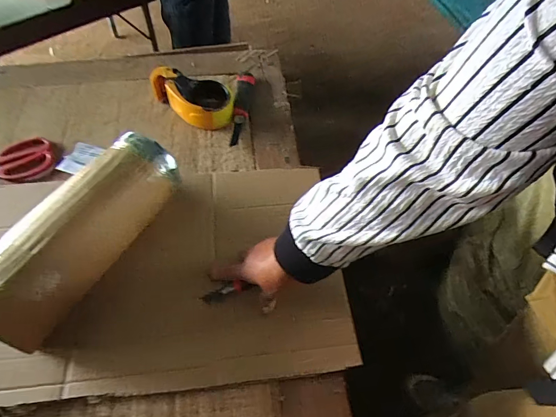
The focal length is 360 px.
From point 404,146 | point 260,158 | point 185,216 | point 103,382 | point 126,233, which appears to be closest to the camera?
point 404,146

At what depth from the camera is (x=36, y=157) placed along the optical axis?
2.102 feet

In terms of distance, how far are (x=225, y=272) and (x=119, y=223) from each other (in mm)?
166

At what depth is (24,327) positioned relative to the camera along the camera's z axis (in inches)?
16.63

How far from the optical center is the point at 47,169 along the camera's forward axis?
64.1 centimetres

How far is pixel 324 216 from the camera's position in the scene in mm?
405

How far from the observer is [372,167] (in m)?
0.34

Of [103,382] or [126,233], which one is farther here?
[126,233]

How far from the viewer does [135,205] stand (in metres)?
0.52

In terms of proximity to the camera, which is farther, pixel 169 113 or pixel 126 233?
pixel 169 113

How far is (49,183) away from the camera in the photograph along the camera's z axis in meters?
0.62

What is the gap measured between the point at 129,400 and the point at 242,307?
7.31 inches

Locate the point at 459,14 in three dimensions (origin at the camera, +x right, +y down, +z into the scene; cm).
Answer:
(88.3, -94.8, 176.8)

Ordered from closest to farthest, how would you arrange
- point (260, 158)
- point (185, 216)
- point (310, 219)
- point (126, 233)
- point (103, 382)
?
point (310, 219)
point (103, 382)
point (126, 233)
point (185, 216)
point (260, 158)

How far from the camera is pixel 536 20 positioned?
0.667ft

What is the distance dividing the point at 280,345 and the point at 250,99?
504 millimetres

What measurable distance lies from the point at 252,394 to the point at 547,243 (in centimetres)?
46.3

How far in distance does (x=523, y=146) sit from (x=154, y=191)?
45.3cm

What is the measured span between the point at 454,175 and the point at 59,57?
6.536 ft

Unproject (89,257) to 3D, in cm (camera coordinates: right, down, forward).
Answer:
(-25.3, 6.6, 48.3)

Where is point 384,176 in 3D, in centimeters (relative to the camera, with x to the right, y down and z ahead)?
(9.8, -2.9, 33.3)

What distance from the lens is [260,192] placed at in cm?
64.8

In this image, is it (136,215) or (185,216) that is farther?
(185,216)
